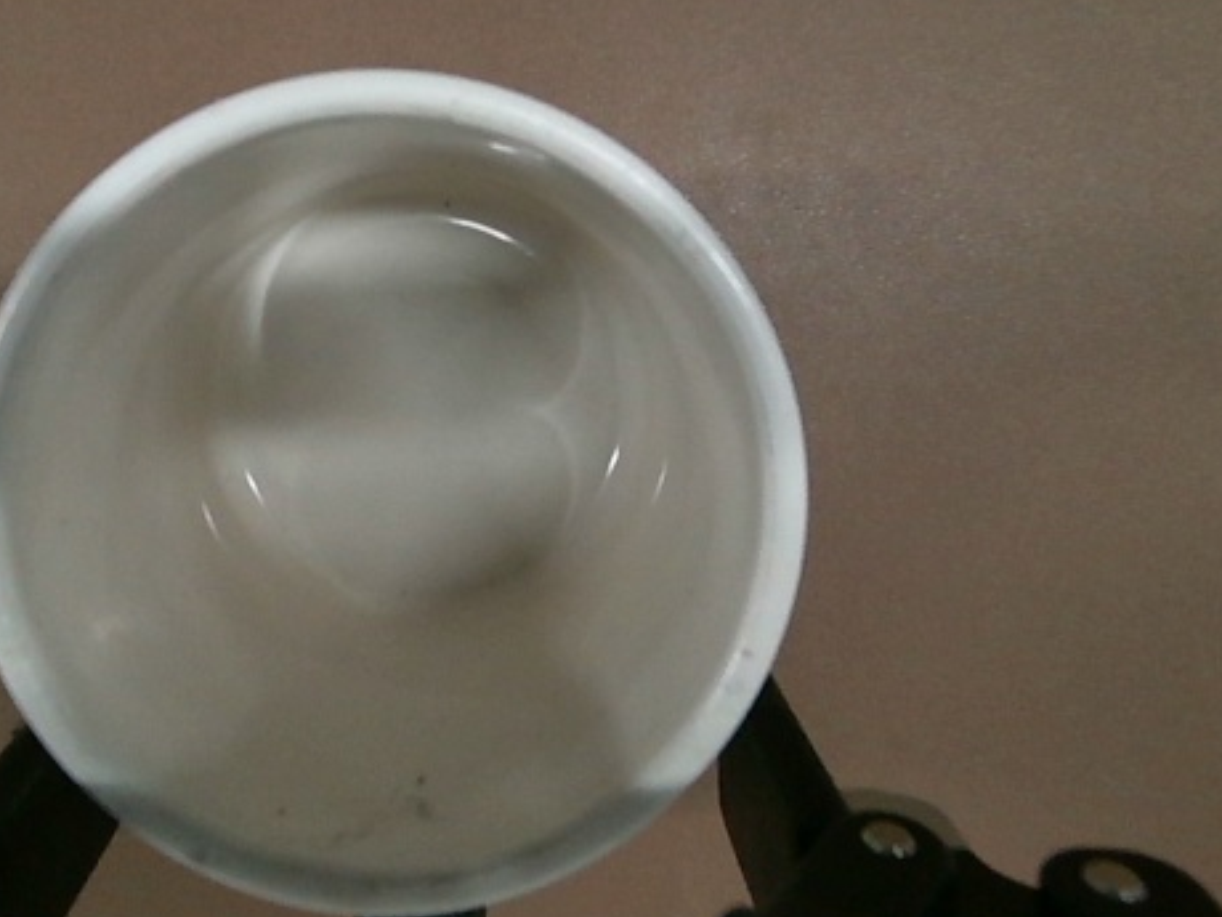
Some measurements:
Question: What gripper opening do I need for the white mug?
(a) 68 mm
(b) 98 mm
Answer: b

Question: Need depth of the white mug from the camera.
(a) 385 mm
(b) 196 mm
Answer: b

